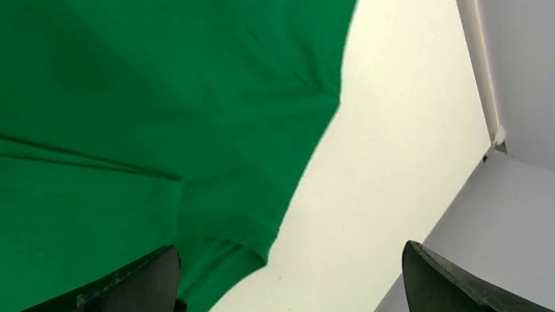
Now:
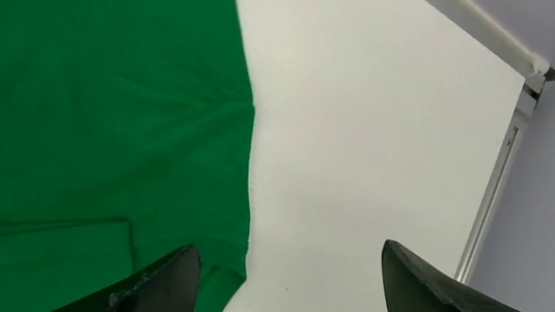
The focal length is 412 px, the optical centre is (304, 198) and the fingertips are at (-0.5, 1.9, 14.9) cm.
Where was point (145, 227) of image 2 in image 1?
[197, 192]
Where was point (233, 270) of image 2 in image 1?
[258, 254]
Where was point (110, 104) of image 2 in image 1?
[221, 50]
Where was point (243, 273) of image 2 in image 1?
[265, 258]
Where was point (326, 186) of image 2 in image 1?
[348, 193]
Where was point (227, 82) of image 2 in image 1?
[327, 71]
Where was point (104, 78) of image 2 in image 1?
[227, 19]
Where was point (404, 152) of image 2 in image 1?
[404, 180]
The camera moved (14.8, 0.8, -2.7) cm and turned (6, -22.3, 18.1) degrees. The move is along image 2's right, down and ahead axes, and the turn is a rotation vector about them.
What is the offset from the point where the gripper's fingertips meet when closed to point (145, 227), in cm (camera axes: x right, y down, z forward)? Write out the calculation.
Match in image 1: (197, 192)
Lens distortion: small
Corrected for the turn = (197, 192) rotated by (-6, 22.3, -18.1) degrees = (368, 243)
Parallax in x = 368 - 145 = 223 px
Pixels from centre = 368 - 304 = 64 px
Depth = (focal length * move right - pixels from centre * move ahead) / parallax = (412 * 14.8 - 64 * (-2.7)) / 223 = (6097.6 - (-172.8)) / 223 = 6270.4 / 223 = 28.1 cm
Right of the camera = (x - centre x) * depth / focal length = (145 - 304) * 28.1 / 412 = -10.8 cm
Down from the camera = (y - centre y) * depth / focal length = (227 - 198) * 28.1 / 412 = 2.0 cm
Offset = (right, down, depth) - fingertips = (-10.8, 2.0, 28.1) - (-0.5, 1.9, 14.9) = (-10.3, 0.1, 13.2) cm
Between the fingers? no
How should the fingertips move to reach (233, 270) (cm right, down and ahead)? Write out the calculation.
Match in image 1: (258, 254)
Lens distortion: small
Corrected for the turn = (258, 254) rotated by (-6, 22.3, -18.1) degrees = (448, 288)
Parallax in x = 448 - 233 = 215 px
Pixels from centre = 448 - 304 = 144 px
Depth = (focal length * move right - pixels from centre * move ahead) / parallax = (412 * 14.8 - 144 * (-2.7)) / 215 = (6097.6 - (-388.8)) / 215 = 6486.4 / 215 = 30.2 cm
Right of the camera = (x - centre x) * depth / focal length = (233 - 304) * 30.2 / 412 = -5.2 cm
Down from the camera = (y - centre y) * depth / focal length = (270 - 198) * 30.2 / 412 = 5.3 cm
Offset = (right, down, depth) - fingertips = (-5.2, 5.3, 30.2) - (-0.5, 1.9, 14.9) = (-4.7, 3.4, 15.3) cm
Between the fingers? no
